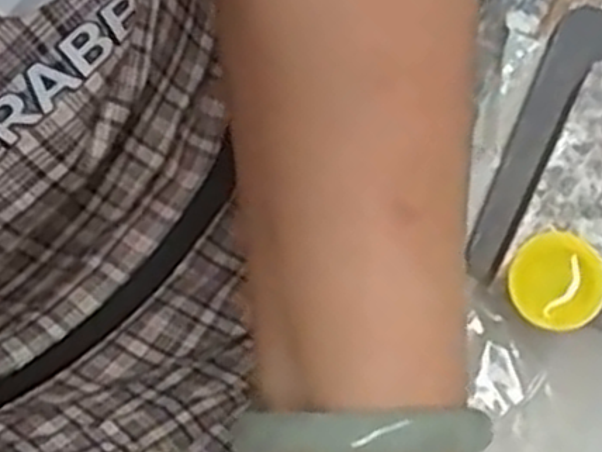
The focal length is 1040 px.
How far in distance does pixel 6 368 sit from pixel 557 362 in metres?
0.20

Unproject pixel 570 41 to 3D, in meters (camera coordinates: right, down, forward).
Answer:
(0.090, -0.062, 0.340)

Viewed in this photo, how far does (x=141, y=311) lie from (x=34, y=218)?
11.7cm

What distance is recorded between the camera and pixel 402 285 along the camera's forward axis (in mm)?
257

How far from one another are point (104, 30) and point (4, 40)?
2.6 centimetres

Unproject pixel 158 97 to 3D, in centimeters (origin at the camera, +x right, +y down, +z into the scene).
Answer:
(-4.8, -4.4, 35.7)

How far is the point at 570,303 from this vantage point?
0.30 meters

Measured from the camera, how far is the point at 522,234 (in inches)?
12.29

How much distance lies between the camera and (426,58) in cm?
25.9

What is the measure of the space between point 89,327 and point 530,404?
16.1cm

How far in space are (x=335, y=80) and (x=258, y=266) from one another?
0.176 ft

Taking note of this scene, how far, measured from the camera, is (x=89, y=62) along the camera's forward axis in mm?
261

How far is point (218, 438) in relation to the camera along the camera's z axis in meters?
0.43

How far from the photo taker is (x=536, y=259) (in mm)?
305

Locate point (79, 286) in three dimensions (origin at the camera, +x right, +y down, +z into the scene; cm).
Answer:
(-8.0, 2.2, 38.2)

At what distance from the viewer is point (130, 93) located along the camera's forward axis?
30.0 cm

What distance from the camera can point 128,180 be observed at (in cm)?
35.6
